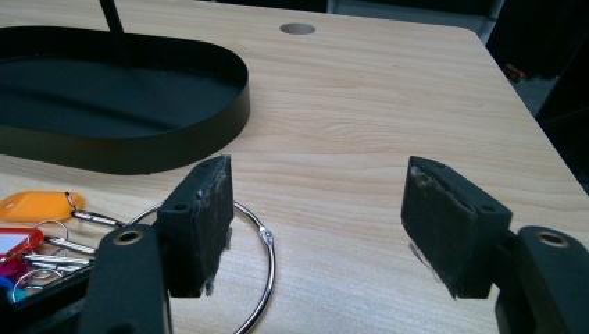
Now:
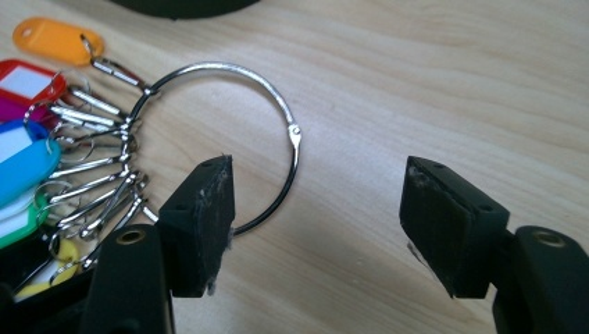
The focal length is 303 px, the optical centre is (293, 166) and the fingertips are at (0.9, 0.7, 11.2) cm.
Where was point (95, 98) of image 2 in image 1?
[71, 243]
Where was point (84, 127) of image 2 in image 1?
[56, 270]
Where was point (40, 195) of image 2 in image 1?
out of view
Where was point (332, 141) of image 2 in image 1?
[301, 238]
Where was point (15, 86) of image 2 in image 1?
out of view
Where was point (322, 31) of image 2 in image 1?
[273, 161]
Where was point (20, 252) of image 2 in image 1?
out of view
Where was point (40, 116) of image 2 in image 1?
[10, 269]
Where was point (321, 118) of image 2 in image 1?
[287, 222]
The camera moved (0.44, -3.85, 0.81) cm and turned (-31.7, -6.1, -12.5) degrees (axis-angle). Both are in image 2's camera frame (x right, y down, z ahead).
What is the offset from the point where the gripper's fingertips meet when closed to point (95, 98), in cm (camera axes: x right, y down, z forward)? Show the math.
In image 1: (71, 243)
Lens distortion: small
Without the rotation = (71, 243) rotated by (31.7, 6.1, 12.5) degrees = (114, 25)
Disparity in y = 25 − 98 = -73 px
Pixels from centre = 25 − 166 = -141 px
Depth = (focal length × move down − pixels from centre × move ahead) / disparity = (303 × (-3.85) − (-141) × 0.81) / (-73) = (-1166.55 − (-114.21)) / (-73) = -1052.34 / (-73) = 14.4 cm
Right of the camera = (x − centre x) × depth / focal length = (95 − 293) × 14.4 / 303 = -9.4 cm
Down from the camera = (y − centre y) × depth / focal length = (98 − 166) × 14.4 / 303 = -3.2 cm
From the fingertips = (right, down, depth) − fingertips = (-9.4, -3.2, 14.4) − (0.9, 0.7, 11.2) = (-10.3, -3.9, 3.2) cm
Between the fingers? no
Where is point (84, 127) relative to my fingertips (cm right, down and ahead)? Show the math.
In image 1: (56, 270)
Lens distortion: small
Without the rotation = (56, 270) rotated by (31.7, 6.1, 12.5) degrees = (104, 50)
Disparity in y = 50 − 127 = -77 px
Pixels from centre = 50 − 166 = -116 px
Depth = (focal length × move down − pixels from centre × move ahead) / disparity = (303 × (-3.85) − (-116) × 0.81) / (-77) = (-1166.55 − (-93.96)) / (-77) = -1072.59 / (-77) = 13.9 cm
Right of the camera = (x − centre x) × depth / focal length = (84 − 293) × 13.9 / 303 = -9.6 cm
Down from the camera = (y − centre y) × depth / focal length = (127 − 166) × 13.9 / 303 = -1.8 cm
From the fingertips = (right, down, depth) − fingertips = (-9.6, -1.8, 13.9) − (0.9, 0.7, 11.2) = (-10.5, -2.5, 2.7) cm
Between the fingers? no
